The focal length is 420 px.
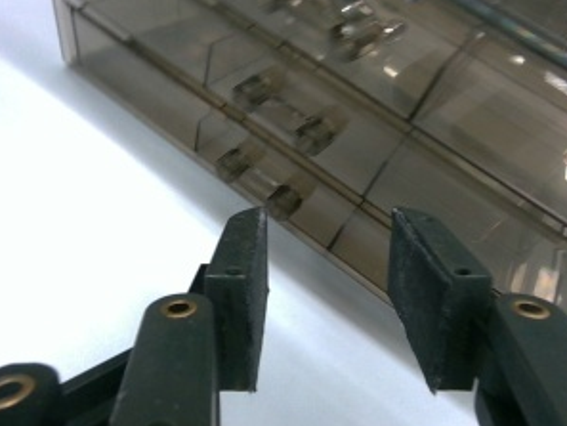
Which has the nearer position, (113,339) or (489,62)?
(489,62)

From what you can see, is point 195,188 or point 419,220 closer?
point 419,220

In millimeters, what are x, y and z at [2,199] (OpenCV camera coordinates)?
(-100, -5, 150)

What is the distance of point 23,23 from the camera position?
8.18 inches

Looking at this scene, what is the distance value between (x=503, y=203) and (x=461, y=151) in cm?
1.9

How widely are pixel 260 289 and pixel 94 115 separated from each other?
0.137 metres

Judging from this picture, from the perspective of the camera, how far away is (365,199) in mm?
140

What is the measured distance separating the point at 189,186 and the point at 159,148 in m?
0.024

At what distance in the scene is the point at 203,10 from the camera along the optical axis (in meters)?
0.135

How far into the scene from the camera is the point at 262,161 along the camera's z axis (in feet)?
0.518

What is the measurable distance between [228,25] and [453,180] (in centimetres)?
8.5

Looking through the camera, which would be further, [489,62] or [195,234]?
[195,234]

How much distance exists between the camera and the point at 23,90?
7.19 inches

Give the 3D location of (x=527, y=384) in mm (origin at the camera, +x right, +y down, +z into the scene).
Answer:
(33, 23, 55)

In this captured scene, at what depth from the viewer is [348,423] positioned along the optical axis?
0.134 meters

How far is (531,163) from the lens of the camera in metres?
0.103

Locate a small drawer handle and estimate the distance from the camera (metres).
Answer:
(279,195), 0.157 metres

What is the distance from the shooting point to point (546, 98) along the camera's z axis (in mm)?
93
